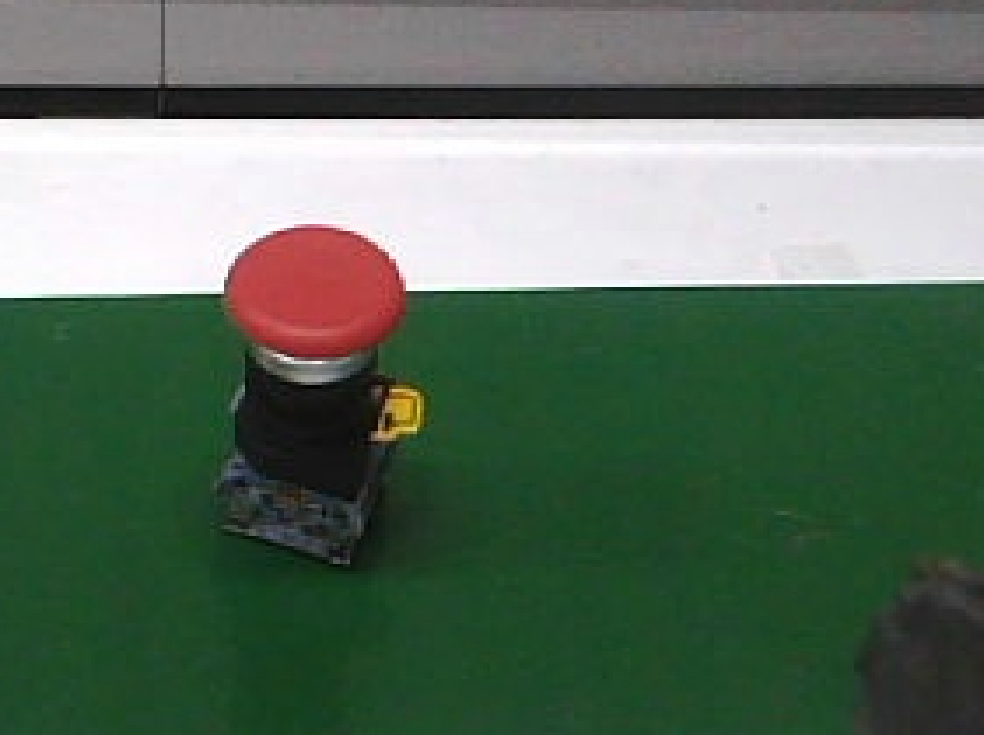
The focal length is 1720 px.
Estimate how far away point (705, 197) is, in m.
0.62
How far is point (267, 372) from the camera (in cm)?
37.2
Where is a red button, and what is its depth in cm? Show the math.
Location: (313, 292)
Endpoints: (225, 292), (404, 292)
Apparent span = 404 − 225 = 179 px
True span ≈ 3.8 cm
Depth = focal length × true span ÷ apparent span = 1720 × 3.8 ÷ 179 = 36.5 cm
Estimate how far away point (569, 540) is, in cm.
40.9
